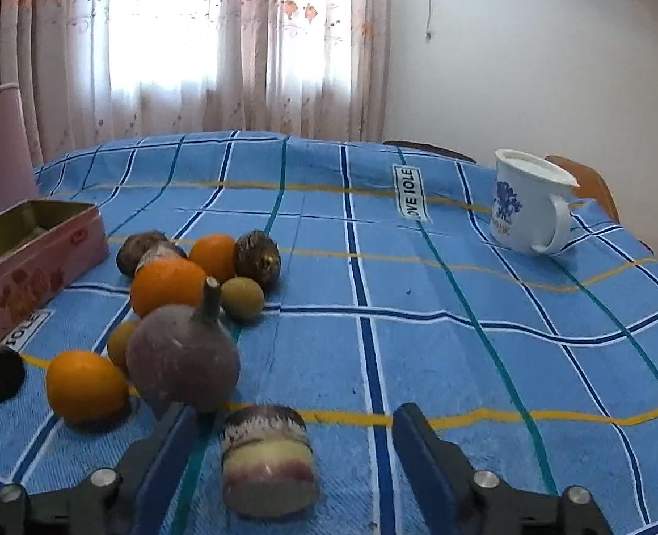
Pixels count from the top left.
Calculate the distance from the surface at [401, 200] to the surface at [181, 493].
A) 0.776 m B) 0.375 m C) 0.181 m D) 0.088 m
B
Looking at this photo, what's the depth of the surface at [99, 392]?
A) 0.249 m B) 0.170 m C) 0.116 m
C
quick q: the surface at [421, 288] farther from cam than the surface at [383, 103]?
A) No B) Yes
A
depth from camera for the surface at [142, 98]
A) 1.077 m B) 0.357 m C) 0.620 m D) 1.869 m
A
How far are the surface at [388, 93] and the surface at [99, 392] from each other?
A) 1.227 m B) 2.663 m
B
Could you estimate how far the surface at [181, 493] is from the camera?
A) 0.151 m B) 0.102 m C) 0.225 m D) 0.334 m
B
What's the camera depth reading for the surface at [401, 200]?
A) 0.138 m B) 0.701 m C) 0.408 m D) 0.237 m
C
